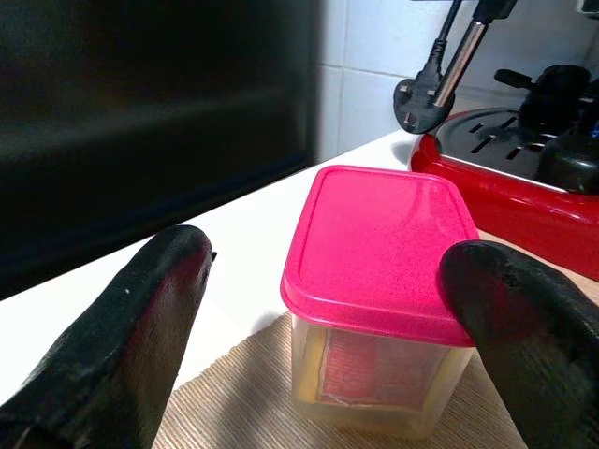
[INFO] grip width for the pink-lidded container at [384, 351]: 4.7 cm
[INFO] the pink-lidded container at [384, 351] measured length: 10.7 cm
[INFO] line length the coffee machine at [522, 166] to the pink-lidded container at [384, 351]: 20.3 cm
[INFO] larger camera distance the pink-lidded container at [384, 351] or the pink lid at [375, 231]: the pink lid
